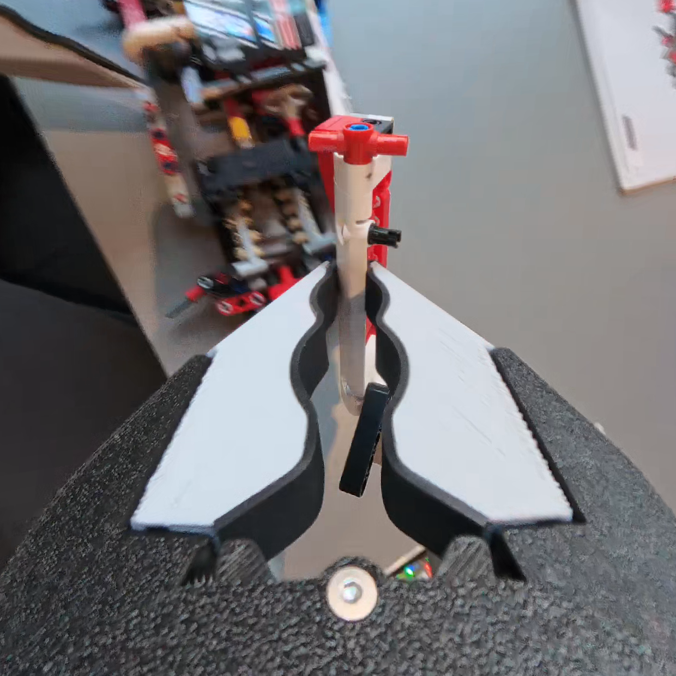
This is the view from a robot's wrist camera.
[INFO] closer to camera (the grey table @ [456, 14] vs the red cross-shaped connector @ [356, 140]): red cross-shaped connector
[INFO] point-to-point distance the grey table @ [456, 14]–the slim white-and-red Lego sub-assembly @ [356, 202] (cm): 22.7
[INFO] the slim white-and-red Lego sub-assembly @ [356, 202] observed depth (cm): 12.2
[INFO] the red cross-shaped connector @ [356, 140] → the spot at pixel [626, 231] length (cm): 25.9
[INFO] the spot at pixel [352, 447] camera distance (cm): 14.5
